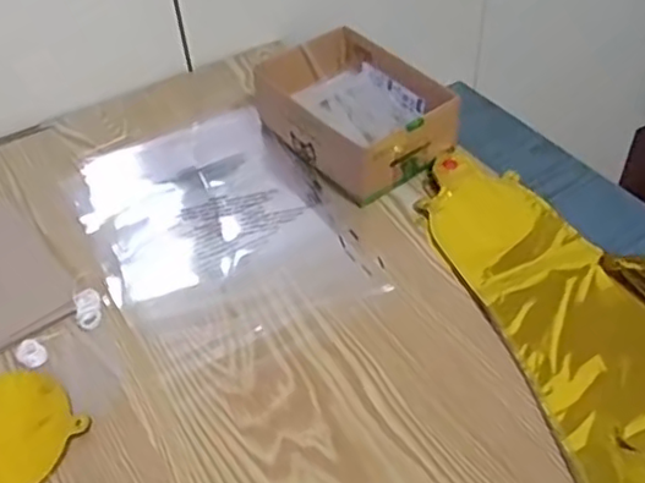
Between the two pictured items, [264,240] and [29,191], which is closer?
[264,240]

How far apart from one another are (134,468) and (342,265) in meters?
0.243

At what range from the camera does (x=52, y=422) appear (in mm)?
519

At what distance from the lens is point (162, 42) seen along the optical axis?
82.0cm

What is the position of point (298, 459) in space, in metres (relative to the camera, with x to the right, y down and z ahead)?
(-0.017, 0.154, 0.497)

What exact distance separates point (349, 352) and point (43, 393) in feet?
0.777

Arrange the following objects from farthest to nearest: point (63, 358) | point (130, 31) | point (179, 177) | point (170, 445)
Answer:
1. point (130, 31)
2. point (179, 177)
3. point (63, 358)
4. point (170, 445)

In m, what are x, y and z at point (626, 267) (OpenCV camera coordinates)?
(0.261, 0.022, 0.607)

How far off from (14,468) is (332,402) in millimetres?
229

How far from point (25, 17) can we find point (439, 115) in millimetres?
443

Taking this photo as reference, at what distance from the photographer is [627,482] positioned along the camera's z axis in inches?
18.52

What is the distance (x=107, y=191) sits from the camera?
0.695m

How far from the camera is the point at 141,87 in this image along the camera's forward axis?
845 mm

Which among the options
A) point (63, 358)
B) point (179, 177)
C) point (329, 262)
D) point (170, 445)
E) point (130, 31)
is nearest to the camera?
point (170, 445)

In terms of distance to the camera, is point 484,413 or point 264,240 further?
point 264,240

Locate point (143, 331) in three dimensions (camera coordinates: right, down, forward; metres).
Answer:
(-0.147, 0.075, 0.580)

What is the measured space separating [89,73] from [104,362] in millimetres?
394

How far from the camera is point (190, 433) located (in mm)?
516

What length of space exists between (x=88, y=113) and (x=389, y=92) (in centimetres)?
35.6

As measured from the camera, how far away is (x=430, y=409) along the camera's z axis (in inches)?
20.44

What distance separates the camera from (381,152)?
64.3 centimetres

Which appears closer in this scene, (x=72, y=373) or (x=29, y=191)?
(x=72, y=373)

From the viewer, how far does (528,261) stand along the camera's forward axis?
600 millimetres
